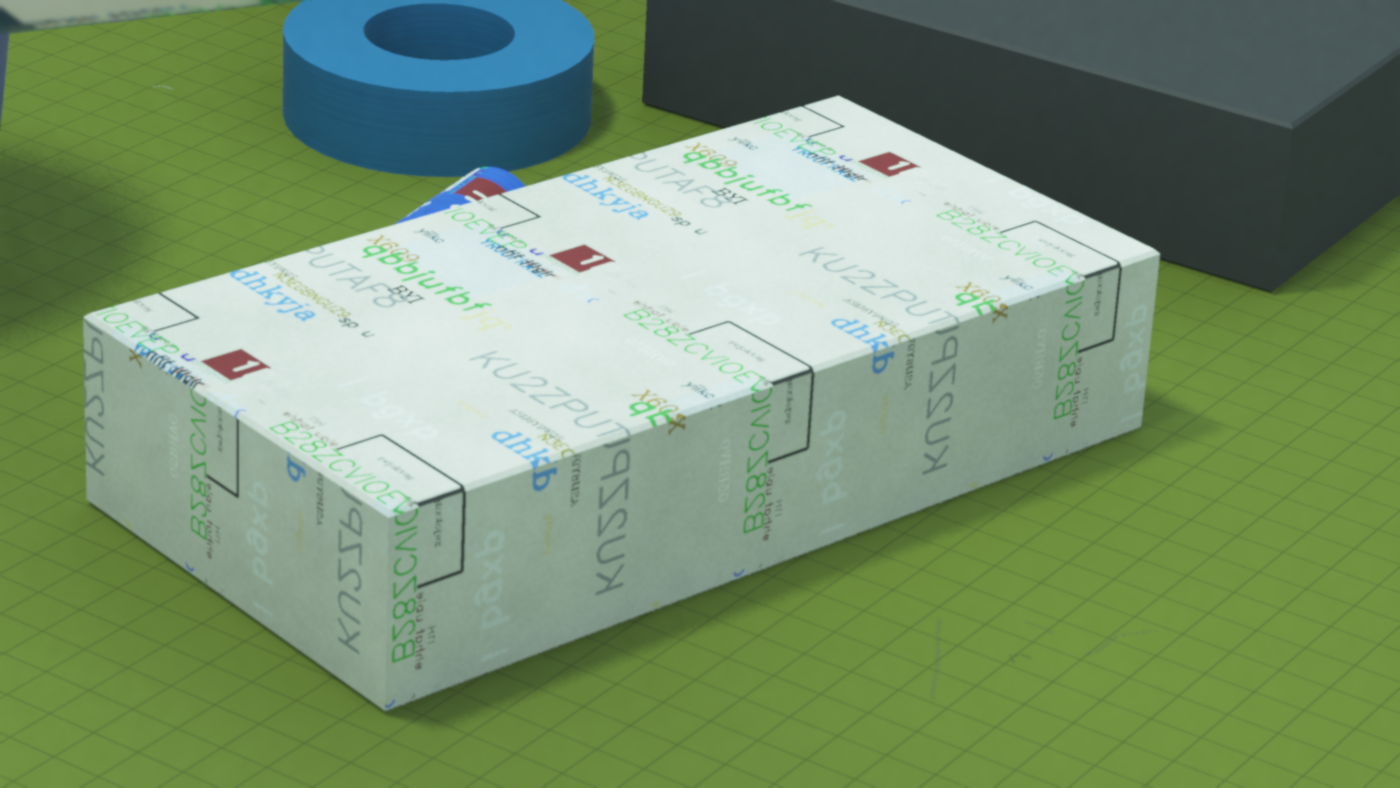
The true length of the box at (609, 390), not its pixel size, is 0.189 meters.
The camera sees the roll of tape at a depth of 0.858 meters.
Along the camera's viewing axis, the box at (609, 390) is 0.697 meters out.
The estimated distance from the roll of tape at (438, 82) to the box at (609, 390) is 0.177 meters.
